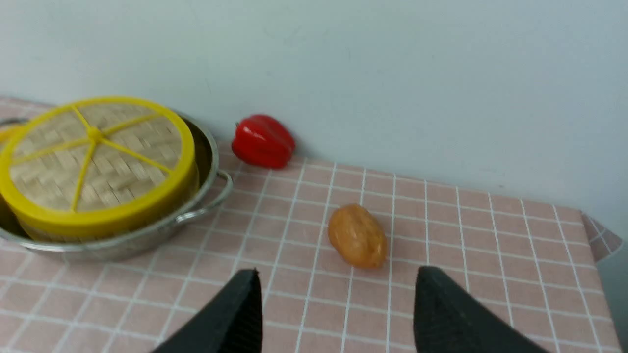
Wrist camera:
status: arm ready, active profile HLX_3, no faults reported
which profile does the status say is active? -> the active profile is HLX_3.
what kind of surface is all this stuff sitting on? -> it's a brownish-pink surface with a grid of pale lines.
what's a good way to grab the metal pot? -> by its side handle
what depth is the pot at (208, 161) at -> 589mm
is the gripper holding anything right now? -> no, the gripper is open and isn't holding or touching anything.
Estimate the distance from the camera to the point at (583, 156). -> 623mm
